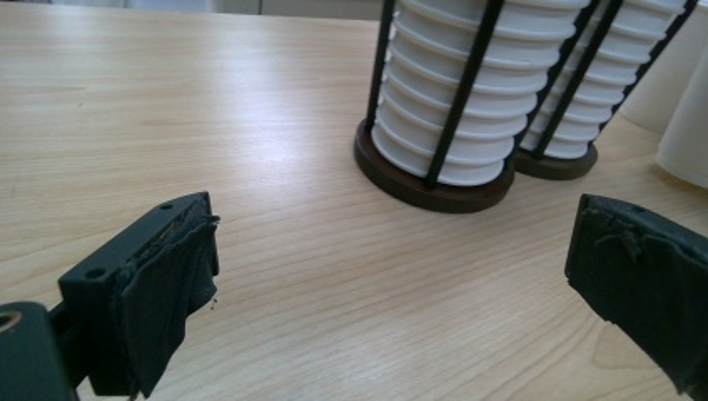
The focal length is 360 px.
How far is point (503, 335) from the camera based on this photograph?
0.15m

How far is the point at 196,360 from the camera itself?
0.13m

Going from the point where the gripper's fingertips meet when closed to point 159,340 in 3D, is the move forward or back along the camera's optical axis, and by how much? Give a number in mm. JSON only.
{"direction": "back", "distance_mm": 45}

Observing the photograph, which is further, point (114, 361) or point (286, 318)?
point (286, 318)

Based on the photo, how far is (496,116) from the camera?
18.0cm

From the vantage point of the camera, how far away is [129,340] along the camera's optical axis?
60mm

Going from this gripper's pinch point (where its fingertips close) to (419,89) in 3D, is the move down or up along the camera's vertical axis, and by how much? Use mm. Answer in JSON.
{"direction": "up", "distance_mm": 64}

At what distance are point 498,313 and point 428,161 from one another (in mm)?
86

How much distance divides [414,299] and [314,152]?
0.12 m

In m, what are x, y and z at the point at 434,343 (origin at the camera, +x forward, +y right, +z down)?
(0.146, 0.033, 0.058)

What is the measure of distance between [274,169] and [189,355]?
116mm

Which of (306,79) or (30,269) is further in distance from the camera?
(306,79)

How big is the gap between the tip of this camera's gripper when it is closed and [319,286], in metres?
0.06

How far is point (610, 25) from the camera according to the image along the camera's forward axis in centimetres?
19.9

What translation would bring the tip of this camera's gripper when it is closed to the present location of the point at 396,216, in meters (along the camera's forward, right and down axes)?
(0.088, 0.014, 0.001)

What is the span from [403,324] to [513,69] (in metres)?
0.12

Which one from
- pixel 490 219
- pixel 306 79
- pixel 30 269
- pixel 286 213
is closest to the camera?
pixel 30 269

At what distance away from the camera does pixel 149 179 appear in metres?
0.19

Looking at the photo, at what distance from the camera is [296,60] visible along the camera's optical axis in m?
0.35

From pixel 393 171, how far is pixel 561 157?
13.5 cm

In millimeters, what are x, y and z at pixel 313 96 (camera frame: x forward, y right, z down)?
(300, -34, -87)

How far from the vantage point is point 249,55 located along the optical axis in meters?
0.34

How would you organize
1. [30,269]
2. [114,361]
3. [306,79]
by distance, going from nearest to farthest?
[114,361] < [30,269] < [306,79]

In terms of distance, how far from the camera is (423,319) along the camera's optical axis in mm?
154

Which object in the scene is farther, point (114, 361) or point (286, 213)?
point (286, 213)

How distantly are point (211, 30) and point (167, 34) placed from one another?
0.04 metres

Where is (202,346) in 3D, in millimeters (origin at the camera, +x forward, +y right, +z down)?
(131, -55, 53)
